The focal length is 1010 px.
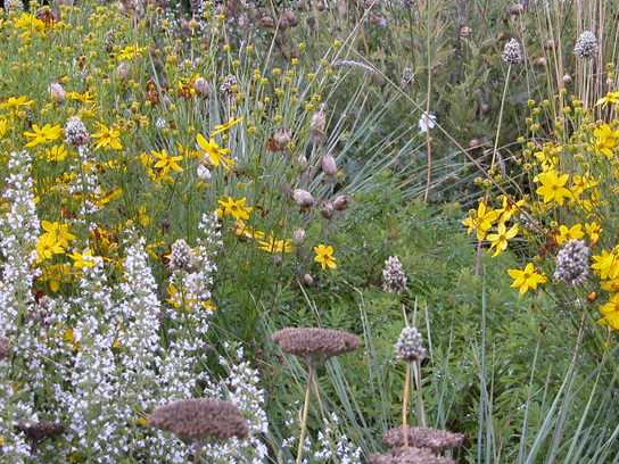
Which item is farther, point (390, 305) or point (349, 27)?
point (349, 27)

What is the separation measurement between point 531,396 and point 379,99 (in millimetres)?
2343

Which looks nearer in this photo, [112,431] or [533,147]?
[112,431]

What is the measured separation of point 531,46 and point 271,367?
2700 millimetres

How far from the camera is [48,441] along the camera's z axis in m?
2.03

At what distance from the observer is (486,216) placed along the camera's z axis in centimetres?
249

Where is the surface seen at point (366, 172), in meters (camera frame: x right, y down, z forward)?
(0.26, -0.27, 4.51)

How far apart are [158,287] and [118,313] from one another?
0.37m

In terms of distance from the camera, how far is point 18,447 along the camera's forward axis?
1.72m

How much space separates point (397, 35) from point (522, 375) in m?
2.48

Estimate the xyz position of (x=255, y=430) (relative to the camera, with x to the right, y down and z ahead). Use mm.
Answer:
(-103, 377, 1918)

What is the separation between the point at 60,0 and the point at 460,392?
2.69 meters

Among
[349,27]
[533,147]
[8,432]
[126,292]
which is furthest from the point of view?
[349,27]

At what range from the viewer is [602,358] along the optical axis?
2.43 meters

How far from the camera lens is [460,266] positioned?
11.3 feet

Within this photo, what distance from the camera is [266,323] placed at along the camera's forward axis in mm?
2853

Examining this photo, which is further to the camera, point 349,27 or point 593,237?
point 349,27

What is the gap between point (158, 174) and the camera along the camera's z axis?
2.95 metres

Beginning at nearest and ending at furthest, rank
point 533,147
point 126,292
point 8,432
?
point 8,432 → point 126,292 → point 533,147

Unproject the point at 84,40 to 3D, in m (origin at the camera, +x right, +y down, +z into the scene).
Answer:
(-0.84, -0.72, 3.76)

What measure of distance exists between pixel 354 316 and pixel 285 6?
10.0 ft

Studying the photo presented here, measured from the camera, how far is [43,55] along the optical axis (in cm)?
355

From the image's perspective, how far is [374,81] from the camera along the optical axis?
190 inches
